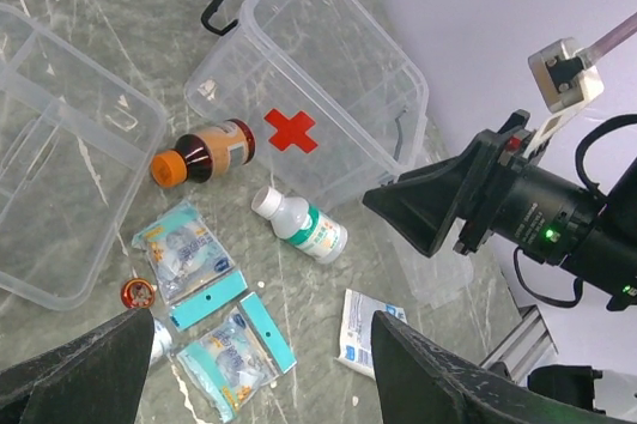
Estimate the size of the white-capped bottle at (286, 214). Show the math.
True span ≈ 10.4 cm
Edges: (258, 194), (340, 253)
Span in the image = √((340 − 258)² + (253 − 194)²) = 101 px
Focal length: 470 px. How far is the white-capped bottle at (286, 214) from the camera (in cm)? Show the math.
Depth = focal length × true span ÷ span in the image = 470 × 10.4 ÷ 101 = 48.4 cm
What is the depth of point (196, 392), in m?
0.38
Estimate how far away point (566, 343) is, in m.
0.80
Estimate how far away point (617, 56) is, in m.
0.64
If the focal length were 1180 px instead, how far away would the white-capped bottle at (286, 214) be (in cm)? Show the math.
Depth = focal length × true span ÷ span in the image = 1180 × 10.4 ÷ 101 = 121.5 cm
